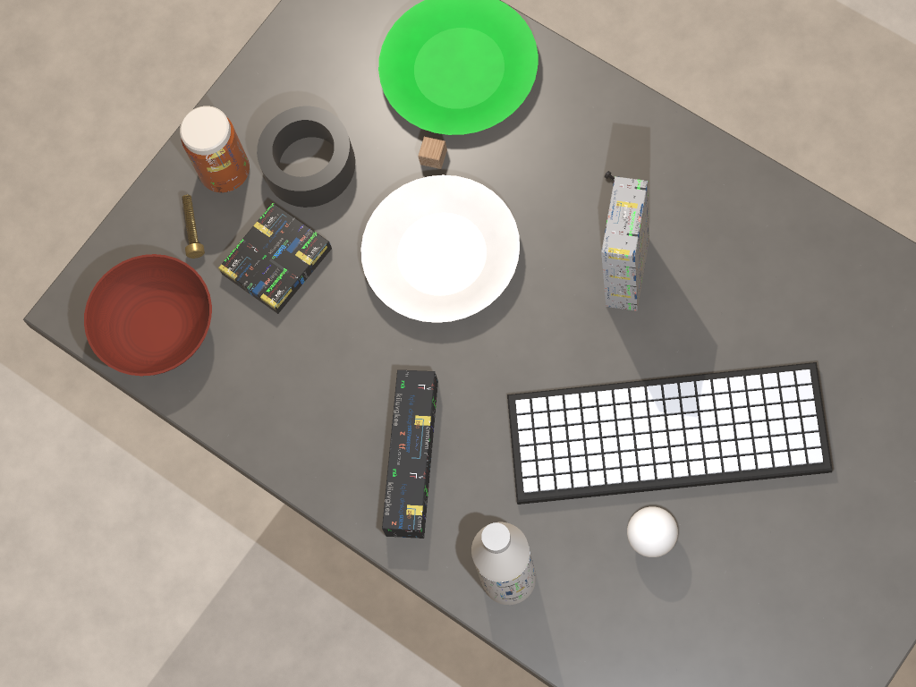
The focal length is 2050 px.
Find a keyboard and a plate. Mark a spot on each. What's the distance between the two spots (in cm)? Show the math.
Keyboard: at (668, 433), depth ≈ 233.8 cm
Plate: at (440, 249), depth ≈ 245.5 cm
Difference in the image plane ≈ 33.9 cm
Depth difference = 245.5 - 233.8 = 11.7 cm
Distance = sqrt(difference in the image plane^2 + depth difference^2) = sqrt(33.9^2 + 11.7^2) = 35.9 cm
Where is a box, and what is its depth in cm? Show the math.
Pixel: (410, 454)
Edge pixels: (402, 536), (417, 371)
Apparent size = sqrt((417 - 402)^2 + (536 - 371)^2) = 166 px
Physical size ≈ 19.5 cm
Depth = focal length * physical size / apparent size = 2050 * 19.5 / 166 = 240.8 cm
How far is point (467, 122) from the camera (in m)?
2.498
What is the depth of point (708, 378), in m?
2.356
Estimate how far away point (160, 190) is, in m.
2.523
